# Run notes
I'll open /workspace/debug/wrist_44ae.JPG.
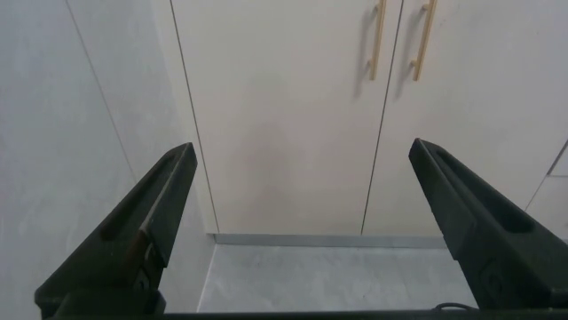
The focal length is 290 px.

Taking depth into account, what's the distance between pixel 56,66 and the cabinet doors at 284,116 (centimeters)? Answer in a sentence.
Measured in 3D, the distance from pixel 56,66 to the cabinet doors at 284,116 is 38.4 cm.

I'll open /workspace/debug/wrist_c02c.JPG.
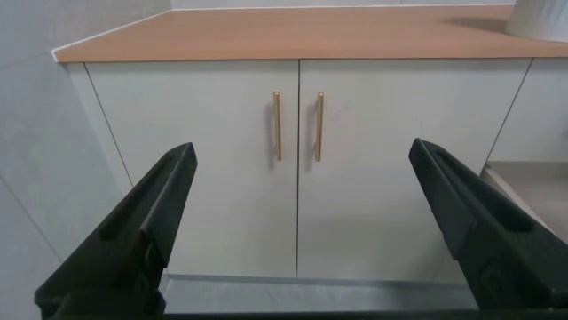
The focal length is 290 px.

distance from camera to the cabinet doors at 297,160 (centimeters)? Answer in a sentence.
The distance between the lens and the cabinet doors at 297,160 is 62.8 cm.

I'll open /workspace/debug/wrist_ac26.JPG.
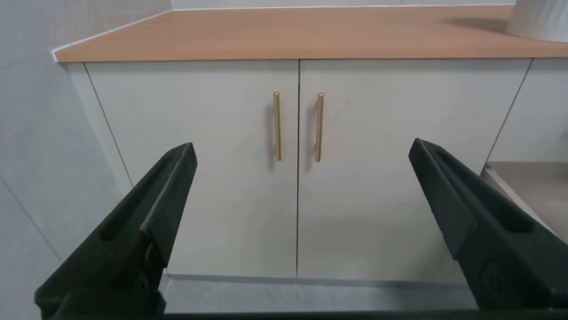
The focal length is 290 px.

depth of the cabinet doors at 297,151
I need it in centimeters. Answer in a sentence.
The cabinet doors at 297,151 have a depth from the camera of 61.5 cm.

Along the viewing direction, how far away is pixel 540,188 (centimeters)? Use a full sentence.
The distance from the camera to pixel 540,188 comes out to 64.8 cm.

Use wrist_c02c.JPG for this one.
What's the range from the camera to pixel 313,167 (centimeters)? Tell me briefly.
The camera is separated from pixel 313,167 by 63.7 cm.

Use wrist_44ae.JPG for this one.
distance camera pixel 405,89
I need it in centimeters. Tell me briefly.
The photo places pixel 405,89 at a depth of 57.1 cm.

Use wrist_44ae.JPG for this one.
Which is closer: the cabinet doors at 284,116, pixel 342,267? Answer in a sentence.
Comparing how far the cabinet doors at 284,116 and pixel 342,267 are from the camera, the nearer is the cabinet doors at 284,116.

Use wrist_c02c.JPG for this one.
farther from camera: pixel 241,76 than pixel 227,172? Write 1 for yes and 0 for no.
0

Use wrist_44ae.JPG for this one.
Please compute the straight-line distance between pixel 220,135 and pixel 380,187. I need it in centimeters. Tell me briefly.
Going straight from pixel 220,135 to pixel 380,187 covers 40.2 cm.

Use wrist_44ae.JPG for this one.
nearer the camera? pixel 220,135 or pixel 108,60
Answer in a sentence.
Of pixel 220,135 and pixel 108,60, the one in front from the camera's view is pixel 108,60.

